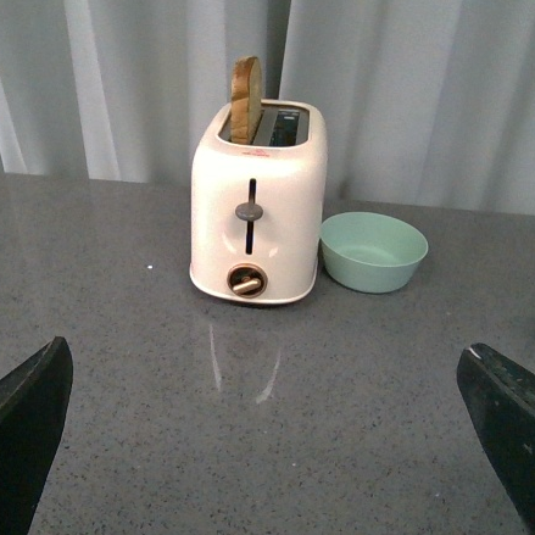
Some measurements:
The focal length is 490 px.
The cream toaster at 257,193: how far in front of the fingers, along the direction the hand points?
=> about 0.320m
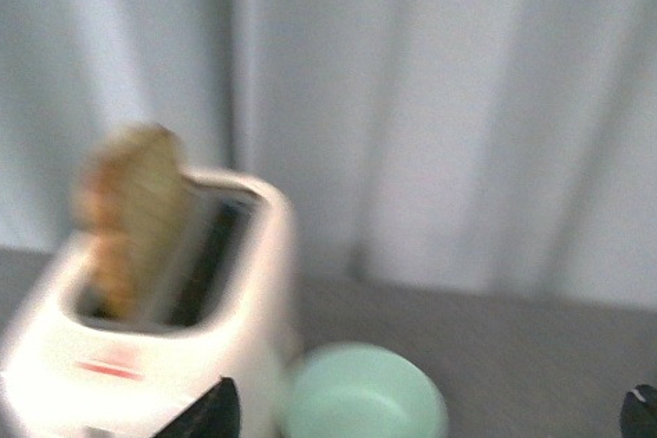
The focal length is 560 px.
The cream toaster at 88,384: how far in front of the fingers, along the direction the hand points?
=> about 0.124m
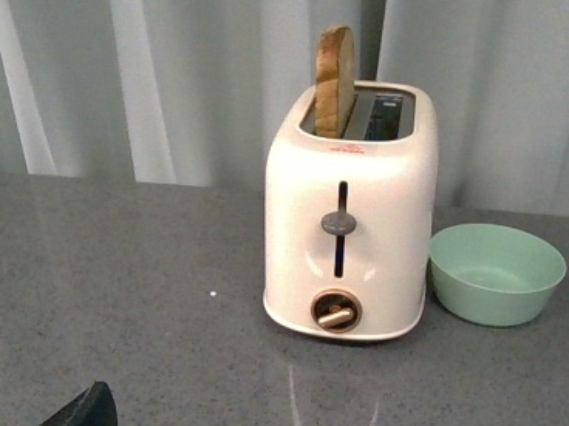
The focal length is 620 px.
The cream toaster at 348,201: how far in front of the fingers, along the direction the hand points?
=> about 0.319m
